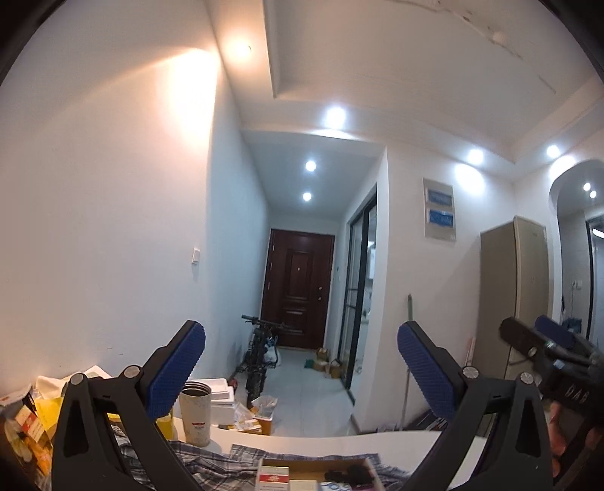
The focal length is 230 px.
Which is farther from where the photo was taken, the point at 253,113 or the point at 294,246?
the point at 294,246

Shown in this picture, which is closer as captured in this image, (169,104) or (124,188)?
(124,188)

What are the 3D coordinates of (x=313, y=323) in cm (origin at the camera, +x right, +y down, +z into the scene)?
(21.6, 125.1, 414.5)

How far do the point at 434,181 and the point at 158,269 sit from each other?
207.2 centimetres

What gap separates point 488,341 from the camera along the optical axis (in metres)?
1.31

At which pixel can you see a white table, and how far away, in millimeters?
(339,442), 491 millimeters

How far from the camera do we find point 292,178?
2796mm

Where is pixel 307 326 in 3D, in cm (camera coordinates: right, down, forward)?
(9.8, 131.2, 413.0)

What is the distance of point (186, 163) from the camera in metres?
1.03

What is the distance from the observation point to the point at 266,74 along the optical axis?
1.19 metres

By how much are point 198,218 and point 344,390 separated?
2387mm

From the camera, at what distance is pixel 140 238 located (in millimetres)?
774

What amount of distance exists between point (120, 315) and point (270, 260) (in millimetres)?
3637

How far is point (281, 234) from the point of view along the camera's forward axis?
14.365 feet

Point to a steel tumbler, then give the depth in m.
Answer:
(194,413), 0.391 m

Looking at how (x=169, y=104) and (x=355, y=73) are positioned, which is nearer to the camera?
(x=169, y=104)

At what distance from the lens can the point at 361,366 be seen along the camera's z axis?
8.060 ft

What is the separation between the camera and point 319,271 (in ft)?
14.08

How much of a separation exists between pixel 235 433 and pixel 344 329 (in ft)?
8.86
